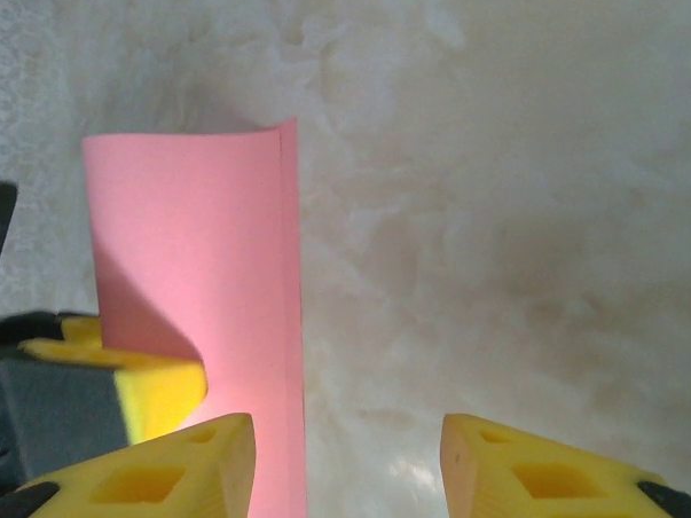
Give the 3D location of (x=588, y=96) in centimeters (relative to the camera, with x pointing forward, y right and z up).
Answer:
(10.7, 5.8, 3.9)

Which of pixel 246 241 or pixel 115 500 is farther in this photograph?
pixel 246 241

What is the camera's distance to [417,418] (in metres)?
0.136

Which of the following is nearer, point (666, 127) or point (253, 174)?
point (666, 127)

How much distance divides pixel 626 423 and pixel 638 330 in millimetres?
21

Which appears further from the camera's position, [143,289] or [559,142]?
[143,289]

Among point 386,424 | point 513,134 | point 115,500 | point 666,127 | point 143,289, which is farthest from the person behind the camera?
point 143,289

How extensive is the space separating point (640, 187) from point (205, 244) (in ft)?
0.473

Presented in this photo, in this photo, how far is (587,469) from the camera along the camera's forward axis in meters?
0.067

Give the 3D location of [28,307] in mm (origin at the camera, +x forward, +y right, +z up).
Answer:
(402, -286, -44)

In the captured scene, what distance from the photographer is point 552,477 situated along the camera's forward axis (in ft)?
0.233

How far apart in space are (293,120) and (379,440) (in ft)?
0.394

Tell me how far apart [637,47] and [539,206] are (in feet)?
0.133

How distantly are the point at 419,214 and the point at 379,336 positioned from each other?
0.041 meters

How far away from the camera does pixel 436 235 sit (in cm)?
13.4

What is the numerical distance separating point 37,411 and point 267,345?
7.9cm

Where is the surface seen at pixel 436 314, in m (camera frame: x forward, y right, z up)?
(0.133, 0.027, -0.016)

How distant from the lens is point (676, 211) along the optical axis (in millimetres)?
96

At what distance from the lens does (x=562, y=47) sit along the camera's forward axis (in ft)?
0.366

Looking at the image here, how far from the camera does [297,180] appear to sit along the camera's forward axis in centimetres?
17.3

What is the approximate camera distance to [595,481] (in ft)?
0.210

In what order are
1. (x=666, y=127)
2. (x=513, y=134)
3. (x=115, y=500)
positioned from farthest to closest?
(x=513, y=134), (x=666, y=127), (x=115, y=500)

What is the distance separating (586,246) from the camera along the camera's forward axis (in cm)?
10.7
